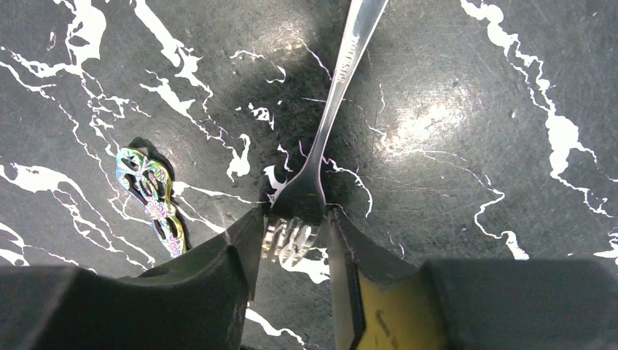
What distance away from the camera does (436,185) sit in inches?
5.59

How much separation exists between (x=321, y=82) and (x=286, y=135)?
0.027m

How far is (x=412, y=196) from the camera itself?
14.5cm

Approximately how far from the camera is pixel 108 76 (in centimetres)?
12.9

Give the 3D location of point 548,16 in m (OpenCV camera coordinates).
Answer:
(0.084, -0.057, 0.110)

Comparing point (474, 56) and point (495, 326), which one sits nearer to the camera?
point (495, 326)

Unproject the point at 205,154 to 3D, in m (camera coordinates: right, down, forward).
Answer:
(-0.047, -0.011, 0.143)

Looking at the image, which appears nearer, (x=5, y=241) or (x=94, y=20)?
(x=94, y=20)

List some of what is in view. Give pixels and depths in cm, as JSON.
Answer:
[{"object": "fork", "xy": [331, 95], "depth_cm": 12.7}]

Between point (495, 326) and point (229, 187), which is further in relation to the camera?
point (229, 187)

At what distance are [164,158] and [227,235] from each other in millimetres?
61

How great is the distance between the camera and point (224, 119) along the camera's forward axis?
0.135 m

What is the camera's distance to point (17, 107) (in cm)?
13.8

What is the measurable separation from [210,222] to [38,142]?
86 millimetres

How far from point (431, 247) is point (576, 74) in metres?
0.093

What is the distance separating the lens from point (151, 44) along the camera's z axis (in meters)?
0.123

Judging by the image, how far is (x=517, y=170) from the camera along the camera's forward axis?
13.6cm

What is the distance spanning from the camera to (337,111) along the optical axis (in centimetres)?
13.0
